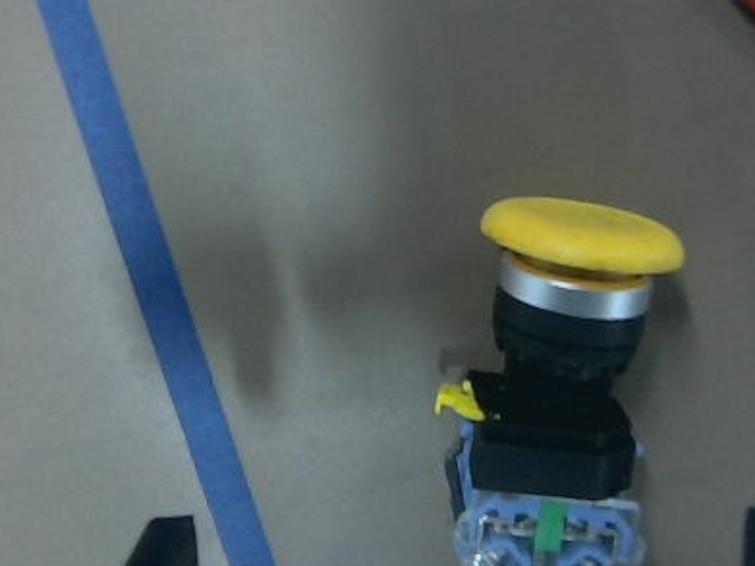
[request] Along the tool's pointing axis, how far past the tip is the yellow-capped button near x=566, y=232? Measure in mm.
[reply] 10 mm
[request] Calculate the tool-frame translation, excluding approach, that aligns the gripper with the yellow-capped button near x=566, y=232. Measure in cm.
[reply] right by 1.9 cm and up by 5.3 cm
